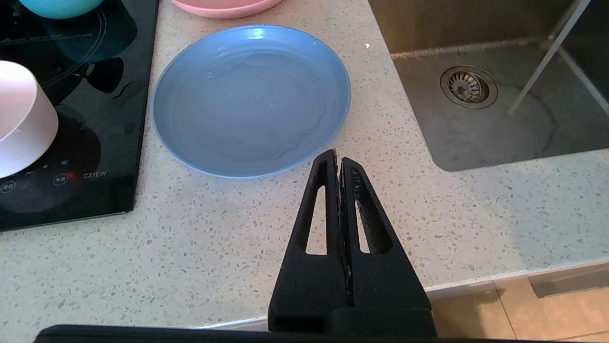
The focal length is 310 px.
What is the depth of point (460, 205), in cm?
29.2
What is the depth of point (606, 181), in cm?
30.0
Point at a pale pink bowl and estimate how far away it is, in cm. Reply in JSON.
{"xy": [21, 124], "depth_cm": 29.0}
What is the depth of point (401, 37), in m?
0.667
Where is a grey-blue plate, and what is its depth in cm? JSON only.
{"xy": [250, 100], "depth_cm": 36.0}
